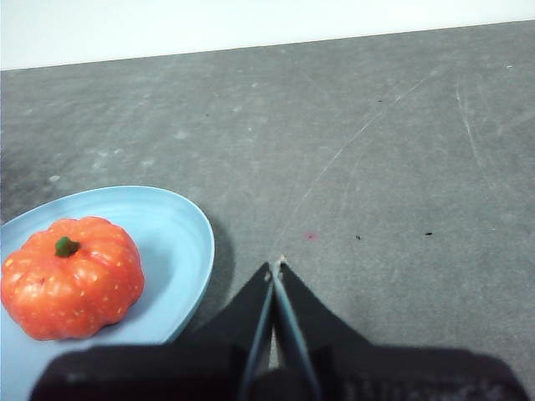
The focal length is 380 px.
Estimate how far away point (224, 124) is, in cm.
47.1
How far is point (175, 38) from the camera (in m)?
0.730
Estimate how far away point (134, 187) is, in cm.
33.5
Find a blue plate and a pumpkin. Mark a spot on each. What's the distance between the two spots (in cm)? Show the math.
Blue plate: pixel (180, 226), depth ≈ 31.2 cm
Pumpkin: pixel (71, 276), depth ≈ 21.6 cm
Offset in the image plane ≈ 4.3 cm
Depth offset = 31.2 - 21.6 = 9.6 cm
Total distance = √(offset in the image plane² + depth offset²) = √(4.3² + 9.6²) = 10.5 cm
